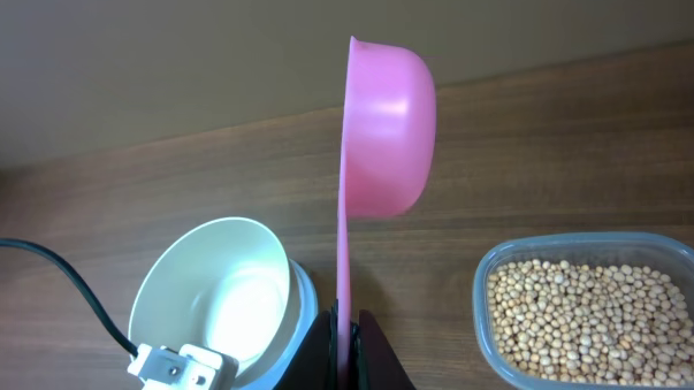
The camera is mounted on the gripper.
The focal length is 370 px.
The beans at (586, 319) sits 28.3 centimetres from the camera.
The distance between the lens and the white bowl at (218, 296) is 41.6 centimetres.
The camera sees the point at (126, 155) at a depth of 71.4 centimetres.
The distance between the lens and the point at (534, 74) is 49.9 centimetres.
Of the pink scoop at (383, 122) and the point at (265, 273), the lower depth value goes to the pink scoop at (383, 122).
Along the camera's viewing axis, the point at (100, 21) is 50.1 centimetres out.
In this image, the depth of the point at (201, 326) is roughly 39.9 centimetres.
